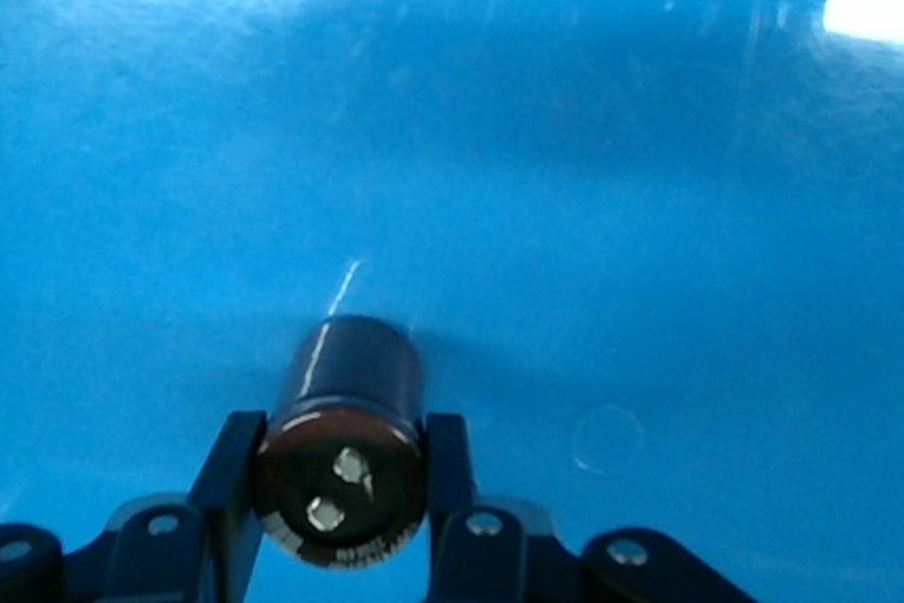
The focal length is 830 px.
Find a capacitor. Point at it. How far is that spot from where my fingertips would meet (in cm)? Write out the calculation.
Where the fingertips would meet: pixel (343, 492), depth ≈ 16.4 cm
Capacitor: pixel (338, 478), depth ≈ 14.1 cm
Ahead = object depth - fingertip depth = 14.1 - 16.4 = -2.3 cm
Right of the fingertips ≈ 0.1 cm
Down from the fingertips ≈ -1.1 cm
Total distance = √(ahead² + right² + down²) = √((-2.3)² + 0.1² + (-1.1)²) = 2.6 cm
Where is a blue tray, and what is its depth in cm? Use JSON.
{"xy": [168, 18], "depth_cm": 16.9}
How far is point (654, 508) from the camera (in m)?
0.185
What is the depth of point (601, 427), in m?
0.181
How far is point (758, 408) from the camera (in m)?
0.178
